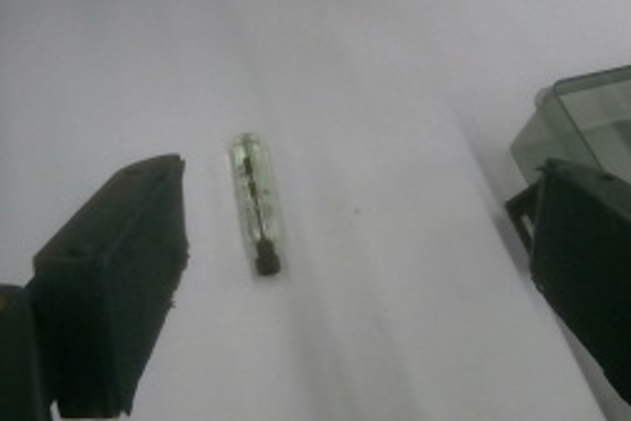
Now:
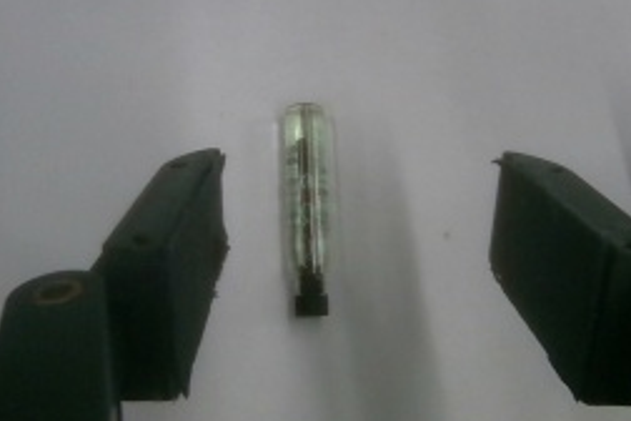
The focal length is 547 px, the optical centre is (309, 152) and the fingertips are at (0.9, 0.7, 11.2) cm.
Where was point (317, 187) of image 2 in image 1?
[262, 189]
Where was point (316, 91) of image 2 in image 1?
[252, 128]
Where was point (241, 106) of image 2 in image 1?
[200, 145]
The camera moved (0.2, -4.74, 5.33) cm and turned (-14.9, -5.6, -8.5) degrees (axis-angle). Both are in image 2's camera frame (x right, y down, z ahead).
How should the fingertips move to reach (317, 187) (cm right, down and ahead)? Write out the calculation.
Match in image 1: (262, 189)
Lens distortion: small
With the camera's turn undone = (262, 189) rotated by (14.9, 5.6, 8.5) degrees = (321, 42)
Disparity in y = 42 - 187 = -145 px
Pixels from centre = 42 - 152 = -110 px
Depth = (focal length * move down - pixels from centre * move ahead) / disparity = (547 * (-4.74) - (-110) * 5.33) / (-145) = (-2592.78 - (-586.3)) / (-145) = -2006.48 / (-145) = 13.8 cm
Right of the camera = (x - centre x) * depth / focal length = (317 - 309) * 13.8 / 547 = 0.2 cm
Down from the camera = (y - centre y) * depth / focal length = (187 - 152) * 13.8 / 547 = 0.9 cm
Offset = (right, down, depth) - fingertips = (0.2, 0.9, 13.8) - (0.9, 0.7, 11.2) = (-0.7, 0.2, 2.6) cm
Would closing now pinch that exact spot? no
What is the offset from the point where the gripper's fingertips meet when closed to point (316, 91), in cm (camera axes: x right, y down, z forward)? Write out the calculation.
Match in image 1: (252, 128)
Lens distortion: small
With the camera's turn undone = (252, 128) rotated by (14.9, 5.6, 8.5) degrees = (320, -23)
Disparity in y = -23 - 91 = -114 px
Pixels from centre = -23 - 152 = -175 px
Depth = (focal length * move down - pixels from centre * move ahead) / disparity = (547 * (-4.74) - (-175) * 5.33) / (-114) = (-2592.78 - (-932.75)) / (-114) = -1660.03 / (-114) = 14.6 cm
Right of the camera = (x - centre x) * depth / focal length = (316 - 309) * 14.6 / 547 = 0.2 cm
Down from the camera = (y - centre y) * depth / focal length = (91 - 152) * 14.6 / 547 = -1.6 cm
Offset = (right, down, depth) - fingertips = (0.2, -1.6, 14.6) - (0.9, 0.7, 11.2) = (-0.7, -2.3, 3.4) cm
Would closing now pinch that exact spot? no
